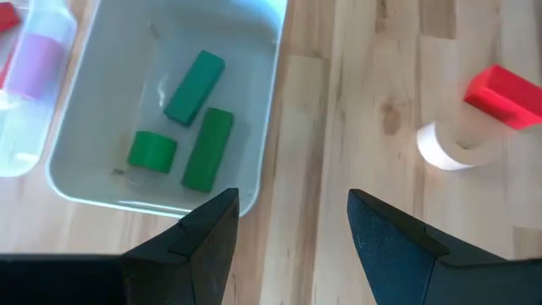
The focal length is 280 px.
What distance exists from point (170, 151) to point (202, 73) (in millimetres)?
81

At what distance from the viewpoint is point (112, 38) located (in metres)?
0.223

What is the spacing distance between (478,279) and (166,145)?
9.53 inches

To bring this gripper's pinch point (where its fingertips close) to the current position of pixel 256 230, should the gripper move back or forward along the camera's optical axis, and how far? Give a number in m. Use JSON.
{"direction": "forward", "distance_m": 0.141}

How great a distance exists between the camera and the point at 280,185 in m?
0.259

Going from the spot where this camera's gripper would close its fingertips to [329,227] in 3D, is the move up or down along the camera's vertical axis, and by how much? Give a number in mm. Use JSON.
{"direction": "down", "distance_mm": 48}

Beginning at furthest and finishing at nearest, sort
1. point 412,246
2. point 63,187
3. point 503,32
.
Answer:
point 503,32
point 63,187
point 412,246

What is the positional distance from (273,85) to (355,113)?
3.45 inches

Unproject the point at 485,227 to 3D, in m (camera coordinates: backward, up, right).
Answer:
(-0.256, -0.069, 0.201)

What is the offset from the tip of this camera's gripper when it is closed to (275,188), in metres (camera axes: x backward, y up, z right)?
(-0.149, -0.012, -0.008)

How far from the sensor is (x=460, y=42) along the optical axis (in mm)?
296

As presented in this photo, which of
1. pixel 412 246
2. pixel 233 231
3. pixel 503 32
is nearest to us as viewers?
pixel 412 246

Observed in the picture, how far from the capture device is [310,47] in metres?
0.290

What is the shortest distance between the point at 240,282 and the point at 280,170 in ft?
0.349

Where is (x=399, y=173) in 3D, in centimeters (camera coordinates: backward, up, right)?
(-26.4, -1.8, 12.2)

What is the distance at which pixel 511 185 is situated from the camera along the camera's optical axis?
265 millimetres

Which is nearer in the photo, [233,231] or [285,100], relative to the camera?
[233,231]

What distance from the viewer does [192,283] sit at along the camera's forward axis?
0.191ft

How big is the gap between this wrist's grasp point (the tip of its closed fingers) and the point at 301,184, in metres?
0.151

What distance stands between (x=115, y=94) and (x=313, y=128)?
0.600ft

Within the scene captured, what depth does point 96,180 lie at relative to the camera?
217mm

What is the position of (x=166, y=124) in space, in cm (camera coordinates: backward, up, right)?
(-26.5, 3.0, -10.3)

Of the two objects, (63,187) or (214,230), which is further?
(63,187)

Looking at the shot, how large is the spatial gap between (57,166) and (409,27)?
348 mm

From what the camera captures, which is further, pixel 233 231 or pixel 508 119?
pixel 508 119

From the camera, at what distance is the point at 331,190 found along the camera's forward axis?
25.9 cm

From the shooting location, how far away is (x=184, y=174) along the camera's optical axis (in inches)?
9.70
